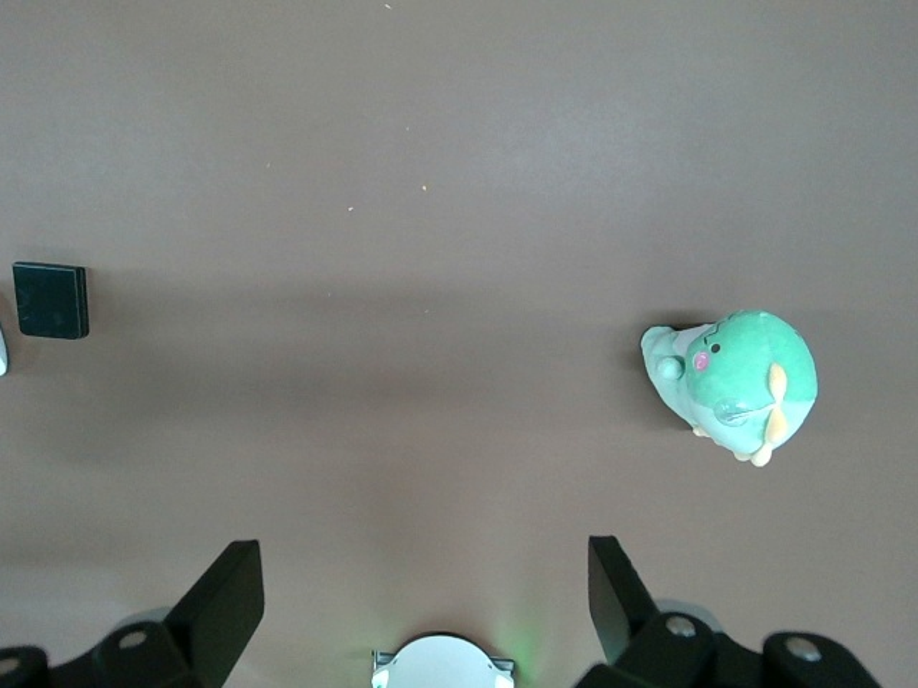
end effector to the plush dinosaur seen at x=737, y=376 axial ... 28.4 cm.
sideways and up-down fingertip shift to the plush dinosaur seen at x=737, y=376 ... Right: 23.7 cm and up: 0.2 cm.
